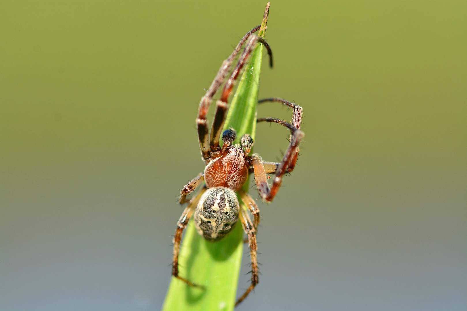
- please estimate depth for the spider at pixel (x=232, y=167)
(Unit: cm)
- I'd estimate 2.7 cm.
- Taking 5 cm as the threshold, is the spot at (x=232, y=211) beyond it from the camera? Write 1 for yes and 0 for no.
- 0
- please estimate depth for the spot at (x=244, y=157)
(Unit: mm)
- Approximately 27 mm.
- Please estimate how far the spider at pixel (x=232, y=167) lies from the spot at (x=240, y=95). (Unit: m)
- roughly 0.006 m
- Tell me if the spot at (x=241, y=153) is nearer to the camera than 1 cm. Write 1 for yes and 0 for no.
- 0
